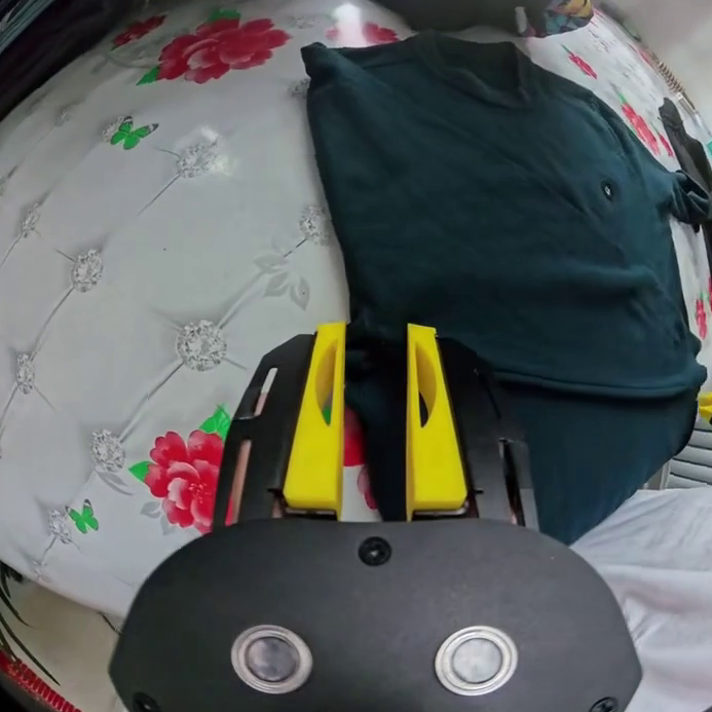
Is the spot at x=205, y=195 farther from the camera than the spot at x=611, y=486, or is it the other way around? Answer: the spot at x=611, y=486
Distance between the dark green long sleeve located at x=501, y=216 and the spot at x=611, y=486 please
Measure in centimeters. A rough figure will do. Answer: about 32 cm
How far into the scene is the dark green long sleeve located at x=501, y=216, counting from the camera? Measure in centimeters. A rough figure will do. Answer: about 20 cm
